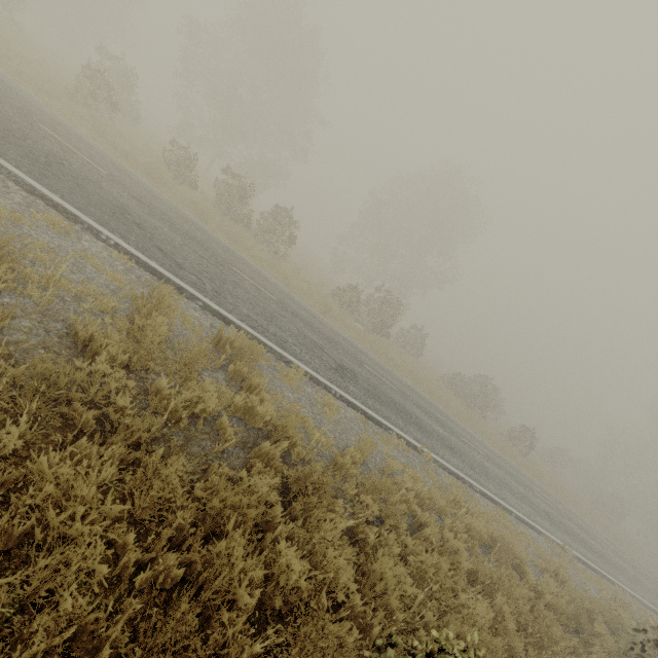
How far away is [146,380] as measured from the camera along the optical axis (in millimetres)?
4113

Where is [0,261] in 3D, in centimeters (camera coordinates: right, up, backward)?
(-360, 74, -360)

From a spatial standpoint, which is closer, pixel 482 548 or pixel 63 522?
pixel 63 522

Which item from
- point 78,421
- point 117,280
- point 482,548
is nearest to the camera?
point 78,421

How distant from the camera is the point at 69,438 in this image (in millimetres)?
2939

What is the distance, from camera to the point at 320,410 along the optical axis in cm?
689

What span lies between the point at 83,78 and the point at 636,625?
26.5 meters

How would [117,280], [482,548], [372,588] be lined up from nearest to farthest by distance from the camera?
1. [372,588]
2. [117,280]
3. [482,548]

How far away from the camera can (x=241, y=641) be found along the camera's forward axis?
7.97ft

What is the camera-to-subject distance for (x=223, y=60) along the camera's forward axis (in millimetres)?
31766

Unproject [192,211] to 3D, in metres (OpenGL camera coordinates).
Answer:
(-5.98, 5.17, -14.44)

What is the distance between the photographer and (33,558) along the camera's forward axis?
6.95ft

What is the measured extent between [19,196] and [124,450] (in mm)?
5229

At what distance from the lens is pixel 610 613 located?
8953mm

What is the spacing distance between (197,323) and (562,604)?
906cm

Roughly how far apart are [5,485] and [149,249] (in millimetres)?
5721

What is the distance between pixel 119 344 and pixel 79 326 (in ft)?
1.48

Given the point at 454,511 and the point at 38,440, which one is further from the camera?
the point at 454,511

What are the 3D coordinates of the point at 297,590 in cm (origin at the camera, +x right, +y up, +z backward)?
(-30, -247, -310)

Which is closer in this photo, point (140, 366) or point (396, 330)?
point (140, 366)

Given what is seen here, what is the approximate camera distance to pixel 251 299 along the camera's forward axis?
9.12 metres
